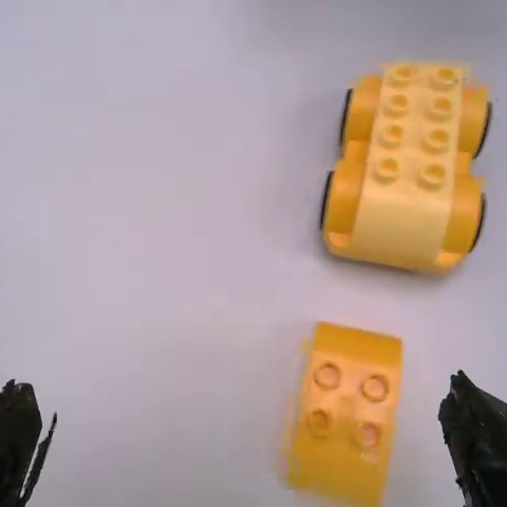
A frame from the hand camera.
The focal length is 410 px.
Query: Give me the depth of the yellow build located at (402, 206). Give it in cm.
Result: 15.0 cm.
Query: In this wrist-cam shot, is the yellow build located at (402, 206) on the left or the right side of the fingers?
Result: Right.
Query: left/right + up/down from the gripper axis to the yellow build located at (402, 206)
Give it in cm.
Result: 6.1 cm to the right and 2.3 cm up.
